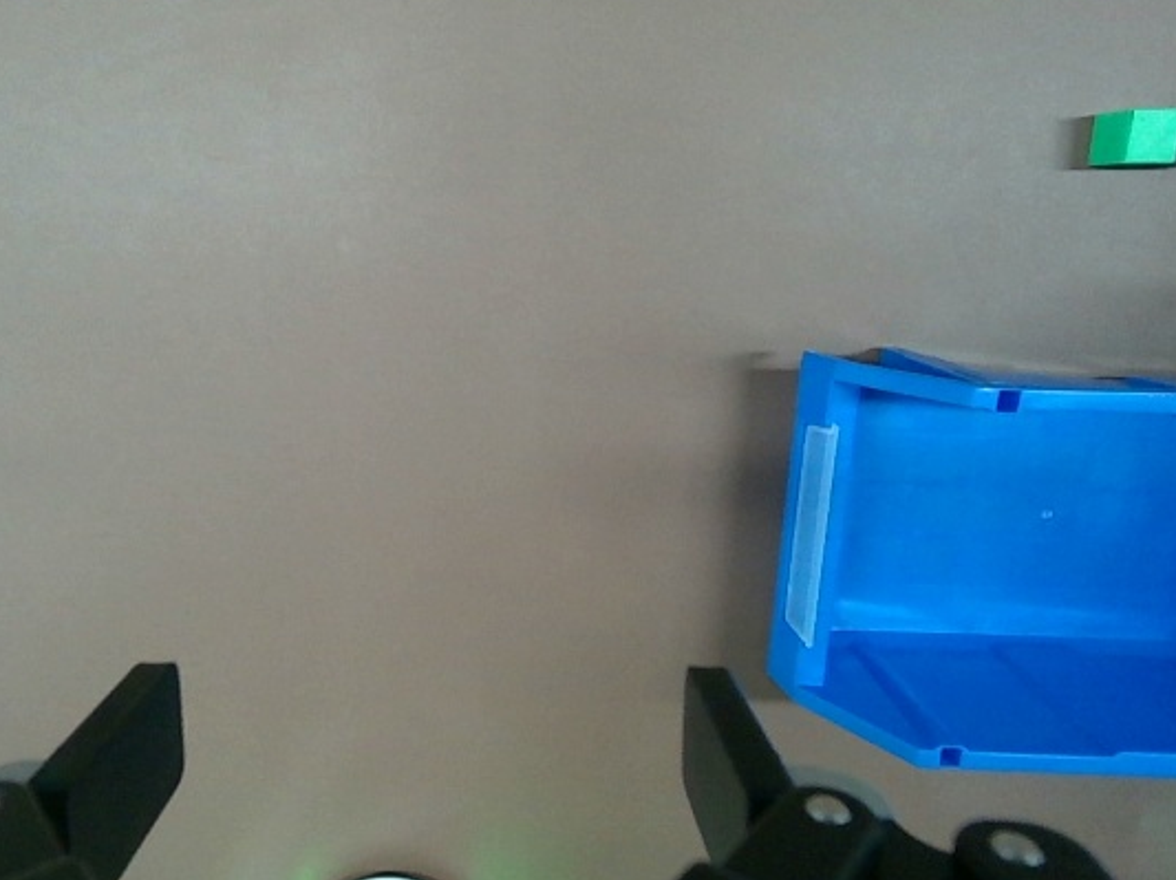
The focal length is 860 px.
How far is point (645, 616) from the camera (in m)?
0.660
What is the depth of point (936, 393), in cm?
49.7
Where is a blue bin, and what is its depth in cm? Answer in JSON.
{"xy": [982, 583], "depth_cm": 64.4}
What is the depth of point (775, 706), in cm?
67.1
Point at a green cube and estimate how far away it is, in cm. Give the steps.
Position in the image: (1146, 135)
Opposite edges: (1137, 109), (1137, 164)
Span in the image = 164 − 109 = 55 px
Physical span ≈ 3.5 cm
Depth = focal length × physical span / span in the image = 860 × 3.5 / 55 = 54.7 cm
